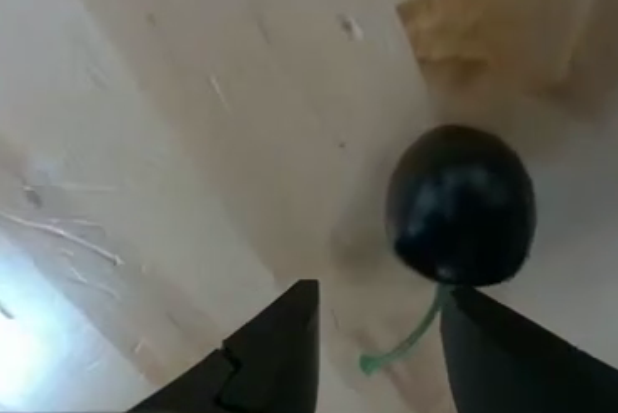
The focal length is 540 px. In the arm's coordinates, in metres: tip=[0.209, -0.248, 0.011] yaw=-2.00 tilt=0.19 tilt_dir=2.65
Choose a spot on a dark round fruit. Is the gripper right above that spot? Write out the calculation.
Dark round fruit: pixel (461, 204)
Going straight down, the gripper lands at: (375, 232)
Error right in the picture: about 0.015 m
Error up in the picture: about 0.019 m
Picture right, in the arm's axes = (cos(yaw), sin(yaw)) = (cos(-2.00), sin(-2.00)) = (-0.416, -0.909)
Picture up, in the arm's axes = (-sin(yaw), cos(yaw)) = (0.909, -0.416)
Move = error right * picture right + error up * picture up = 0.015 * (-0.416, -0.909) + 0.019 * (0.909, -0.416) = (0.011, -0.022) m
Target = tip + move = (0.209, -0.248) + (0.011, -0.022) = (0.220, -0.270) m
Length of the move = sqrt(0.011^2 + (-0.022)^2) = 0.025 m
Lined up (within 0.02 m)? 0.025 >= 0.02, so no
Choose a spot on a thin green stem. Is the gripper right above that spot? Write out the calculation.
Thin green stem: pixel (408, 343)
Going straight down, the gripper lands at: (375, 232)
Error right in the picture: about 0.011 m
Error up in the picture: about -0.040 m
Picture right, in the arm's axes = (cos(yaw), sin(yaw)) = (cos(-2.00), sin(-2.00)) = (-0.416, -0.909)
Picture up, in the arm's axes = (-sin(yaw), cos(yaw)) = (0.909, -0.416)
Move = error right * picture right + error up * picture up = 0.011 * (-0.416, -0.909) + (-0.040) * (0.909, -0.416) = (-0.041, 0.007) m
Target = tip + move = (0.209, -0.248) + (-0.041, 0.007) = (0.168, -0.241) m
Length of the move = sqrt((-0.041)^2 + 0.007^2) = 0.042 m
Lined up (within 0.02 m)? 0.042 >= 0.02, so no
